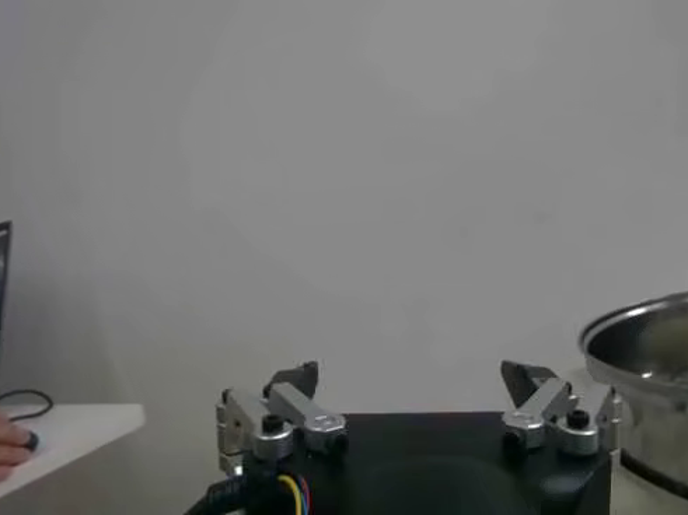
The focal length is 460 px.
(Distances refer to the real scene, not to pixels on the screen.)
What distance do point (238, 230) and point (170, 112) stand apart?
204 mm

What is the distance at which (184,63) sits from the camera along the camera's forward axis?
0.706 meters

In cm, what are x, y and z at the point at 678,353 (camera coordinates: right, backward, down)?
(33.9, -43.5, 9.7)

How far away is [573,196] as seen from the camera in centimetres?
61.3

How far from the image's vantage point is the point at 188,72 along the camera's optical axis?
0.706 m

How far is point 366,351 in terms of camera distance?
2.269 ft

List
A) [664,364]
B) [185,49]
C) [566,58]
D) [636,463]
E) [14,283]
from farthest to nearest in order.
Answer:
[14,283] > [185,49] > [566,58] > [664,364] > [636,463]

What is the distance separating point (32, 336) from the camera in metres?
0.822

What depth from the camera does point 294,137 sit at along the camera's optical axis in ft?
2.244

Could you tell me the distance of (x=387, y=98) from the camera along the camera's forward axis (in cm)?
64.9

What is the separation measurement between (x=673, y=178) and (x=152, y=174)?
2.474ft

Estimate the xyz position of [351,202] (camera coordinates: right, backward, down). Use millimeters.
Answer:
(12, -677, -80)

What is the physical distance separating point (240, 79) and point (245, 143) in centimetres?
9.2

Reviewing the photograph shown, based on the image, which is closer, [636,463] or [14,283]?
[636,463]

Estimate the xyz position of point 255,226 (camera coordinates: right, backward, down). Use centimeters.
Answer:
(-13.1, -71.2, -4.7)

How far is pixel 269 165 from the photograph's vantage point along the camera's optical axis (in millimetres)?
697

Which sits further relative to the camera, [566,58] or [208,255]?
[208,255]

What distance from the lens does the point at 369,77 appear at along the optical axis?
65.1 cm

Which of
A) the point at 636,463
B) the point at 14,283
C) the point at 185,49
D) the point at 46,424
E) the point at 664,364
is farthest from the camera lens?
the point at 14,283

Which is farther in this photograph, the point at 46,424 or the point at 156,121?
the point at 156,121

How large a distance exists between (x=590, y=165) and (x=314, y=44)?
0.419 metres

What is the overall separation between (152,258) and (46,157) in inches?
9.37

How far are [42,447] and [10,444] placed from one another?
44mm
